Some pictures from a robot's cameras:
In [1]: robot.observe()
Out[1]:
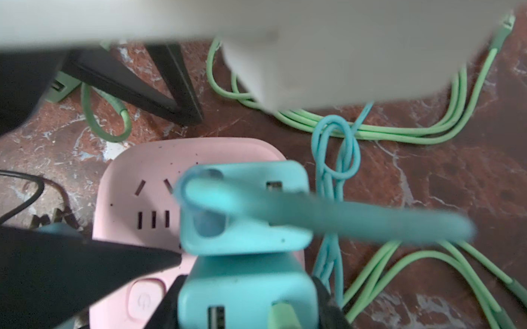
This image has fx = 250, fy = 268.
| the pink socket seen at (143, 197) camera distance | 11.8 cm |
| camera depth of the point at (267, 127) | 16.1 cm |
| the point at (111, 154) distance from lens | 14.8 cm |
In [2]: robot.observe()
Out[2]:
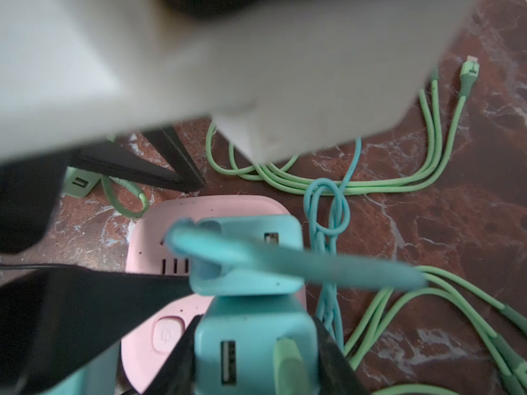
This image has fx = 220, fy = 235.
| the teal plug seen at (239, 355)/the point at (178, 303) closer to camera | the teal plug seen at (239, 355) |
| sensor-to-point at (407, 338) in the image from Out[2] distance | 14.4 cm |
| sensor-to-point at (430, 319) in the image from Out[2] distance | 14.7 cm |
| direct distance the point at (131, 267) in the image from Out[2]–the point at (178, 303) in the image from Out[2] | 3.3 cm |
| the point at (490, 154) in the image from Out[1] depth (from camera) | 17.6 cm |
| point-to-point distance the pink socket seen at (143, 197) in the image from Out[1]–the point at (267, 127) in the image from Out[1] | 8.2 cm |
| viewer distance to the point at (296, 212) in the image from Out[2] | 16.0 cm |
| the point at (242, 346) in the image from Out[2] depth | 7.2 cm |
